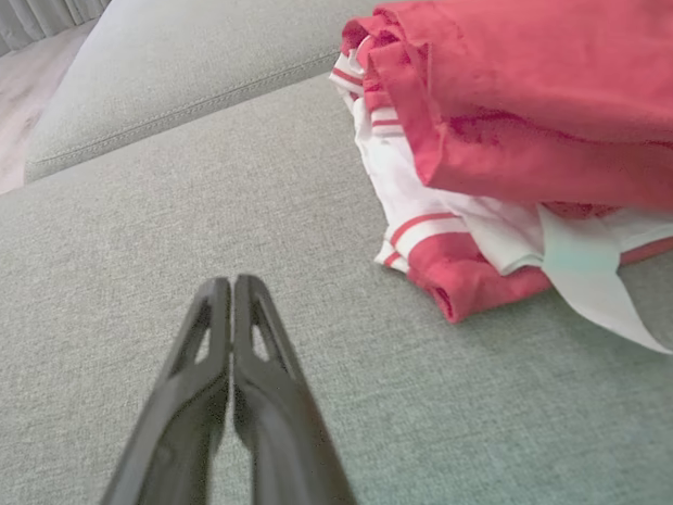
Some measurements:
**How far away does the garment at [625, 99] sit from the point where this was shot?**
16.2 centimetres.

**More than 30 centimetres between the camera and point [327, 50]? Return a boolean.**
True

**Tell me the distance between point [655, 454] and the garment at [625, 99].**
9.3 centimetres.

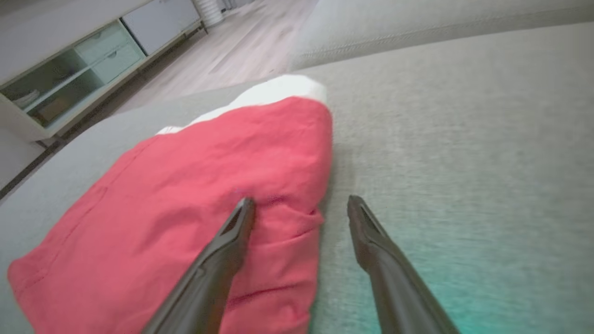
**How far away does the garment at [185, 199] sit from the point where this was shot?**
11.5 centimetres.

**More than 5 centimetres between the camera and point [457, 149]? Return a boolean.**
True

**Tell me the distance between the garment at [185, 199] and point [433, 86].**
18.6 centimetres.

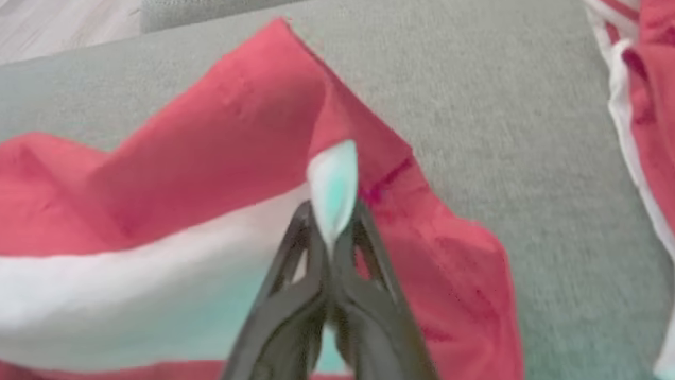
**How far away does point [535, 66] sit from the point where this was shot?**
21.3 centimetres.

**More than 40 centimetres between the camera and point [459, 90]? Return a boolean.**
False

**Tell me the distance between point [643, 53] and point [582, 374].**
8.2 centimetres.

